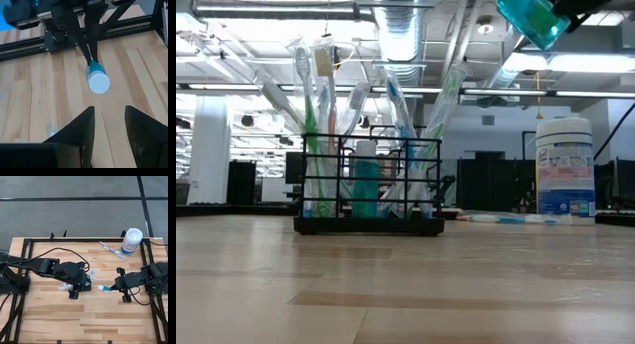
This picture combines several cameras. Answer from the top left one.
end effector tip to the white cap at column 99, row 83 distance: 0.056 meters
